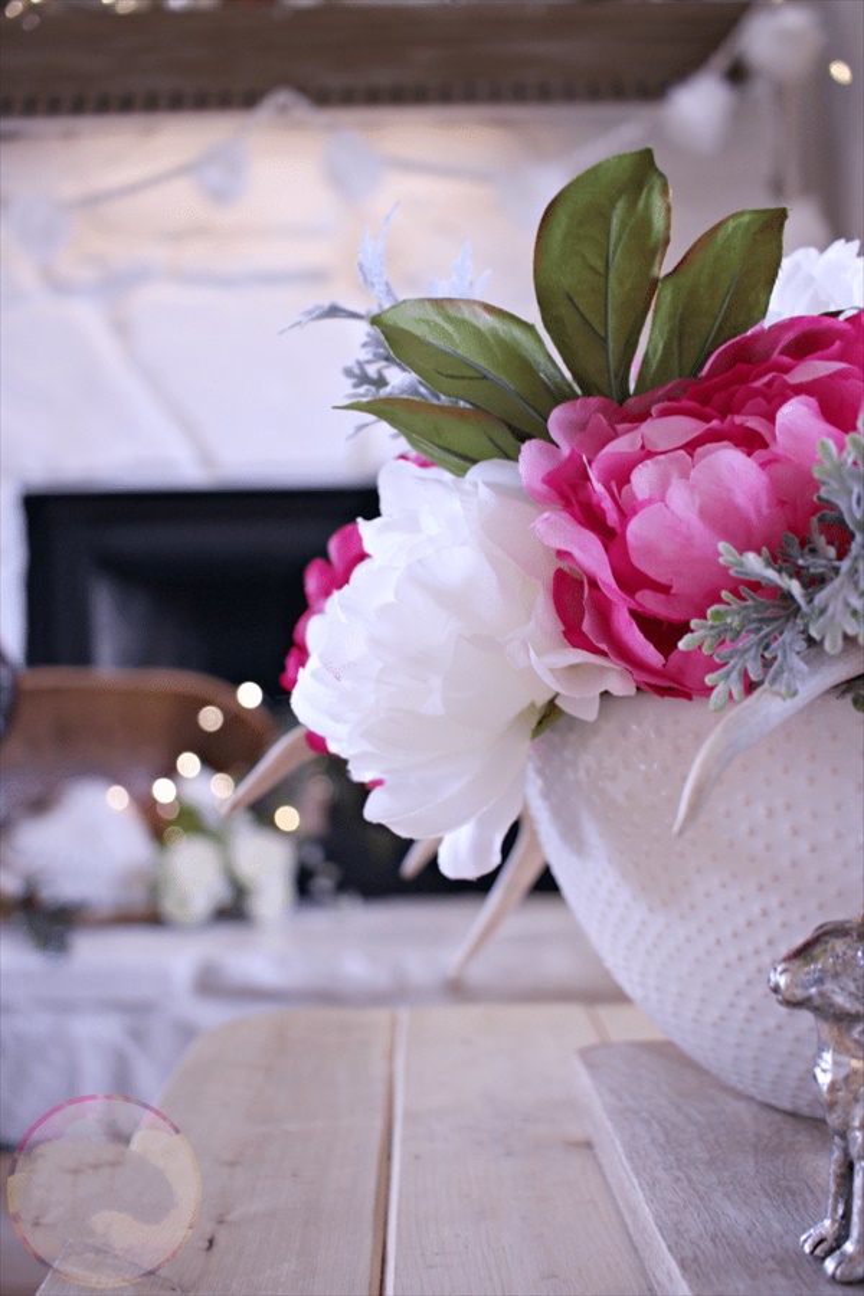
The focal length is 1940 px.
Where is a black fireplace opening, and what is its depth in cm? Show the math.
Location: (206, 615)
Endpoints: (90, 494), (465, 887)
Apparent size = sqrt((465 - 90)**2 + (887 - 494)**2) = 543 px
True size ~ 69.5 cm
Depth = focal length * true size / apparent size = 1940 * 69.5 / 543 = 248.3 cm
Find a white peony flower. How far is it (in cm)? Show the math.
Location: (447, 658)
Endpoints: (444, 871), (455, 477)
Apparent size = sqrt((455 - 444)**2 + (871 - 477)**2) = 394 px
True size ~ 12.5 cm
Depth = focal length * true size / apparent size = 1940 * 12.5 / 394 = 61.5 cm
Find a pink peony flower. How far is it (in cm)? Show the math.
Location: (317, 596)
Endpoints: (308, 743), (346, 524)
Apparent size = sqrt((346 - 308)**2 + (743 - 524)**2) = 222 px
True size ~ 8.1 cm
Depth = focal length * true size / apparent size = 1940 * 8.1 / 222 = 70.8 cm
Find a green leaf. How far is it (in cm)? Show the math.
Location: (604, 267)
Endpoints: (583, 393), (621, 154)
Apparent size = sqrt((621 - 583)**2 + (393 - 154)**2) = 242 px
True size ~ 7.9 cm
Depth = focal length * true size / apparent size = 1940 * 7.9 / 242 = 63.3 cm
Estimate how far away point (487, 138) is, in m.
2.39
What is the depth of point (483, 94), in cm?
226.0
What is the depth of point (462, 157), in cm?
239.6
